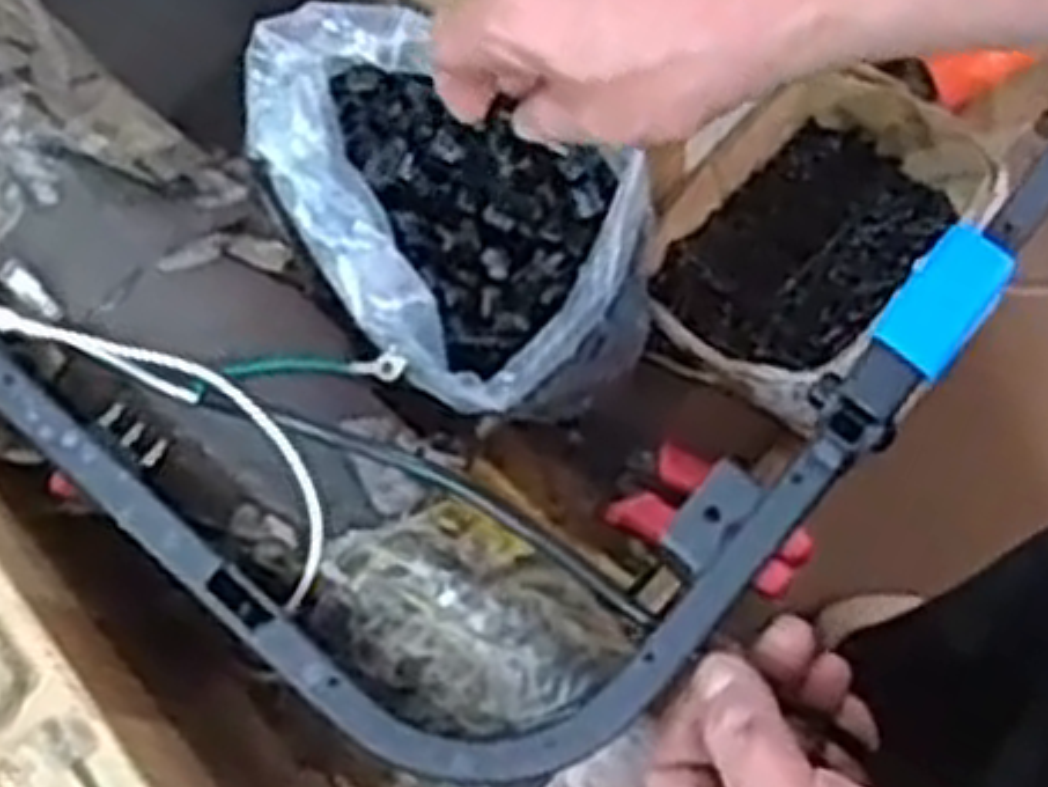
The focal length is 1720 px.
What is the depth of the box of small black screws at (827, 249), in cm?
84.1
